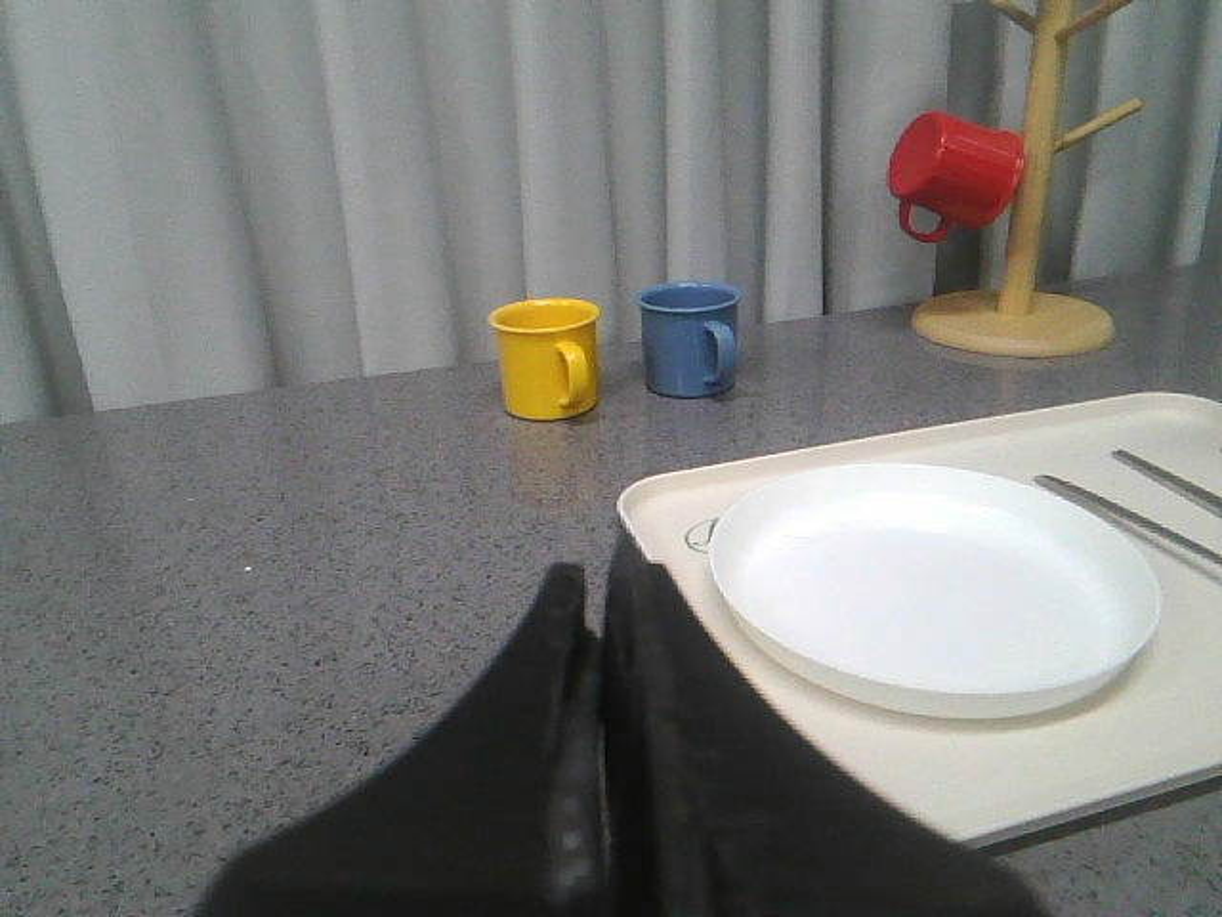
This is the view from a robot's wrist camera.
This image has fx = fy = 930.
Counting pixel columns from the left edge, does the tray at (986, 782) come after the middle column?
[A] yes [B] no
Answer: [A]
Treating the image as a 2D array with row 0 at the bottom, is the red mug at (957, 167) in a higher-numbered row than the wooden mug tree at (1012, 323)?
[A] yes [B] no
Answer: [A]
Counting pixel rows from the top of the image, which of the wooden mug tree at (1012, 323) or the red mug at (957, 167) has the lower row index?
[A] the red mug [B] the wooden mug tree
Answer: [A]
